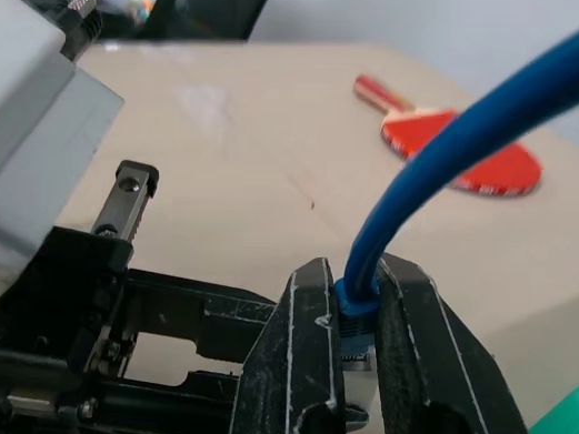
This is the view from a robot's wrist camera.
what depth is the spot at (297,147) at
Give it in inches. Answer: Approximately 15.6 in.
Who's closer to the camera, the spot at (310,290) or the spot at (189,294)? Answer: It's the spot at (310,290).
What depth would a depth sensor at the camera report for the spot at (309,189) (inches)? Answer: 13.4 in, roughly.
